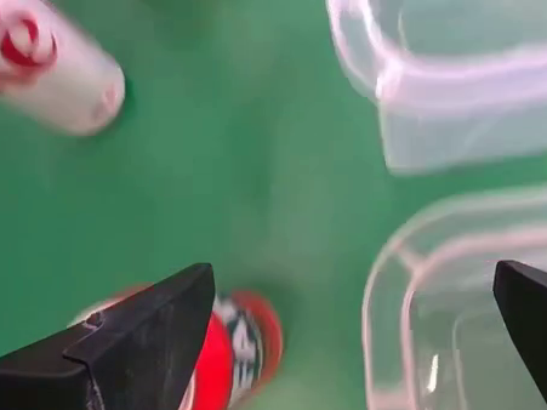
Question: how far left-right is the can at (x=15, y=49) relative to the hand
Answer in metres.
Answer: Left 0.185 metres.

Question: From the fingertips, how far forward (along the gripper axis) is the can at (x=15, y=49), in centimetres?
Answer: 13.9 centimetres.

